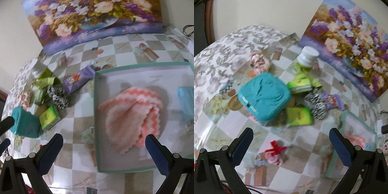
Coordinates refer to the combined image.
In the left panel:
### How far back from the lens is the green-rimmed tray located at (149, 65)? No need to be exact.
22 centimeters

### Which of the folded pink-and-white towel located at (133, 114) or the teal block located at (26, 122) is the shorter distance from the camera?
the folded pink-and-white towel

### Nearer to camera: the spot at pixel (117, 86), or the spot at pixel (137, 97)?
the spot at pixel (137, 97)

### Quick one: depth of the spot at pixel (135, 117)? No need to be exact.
17 centimeters

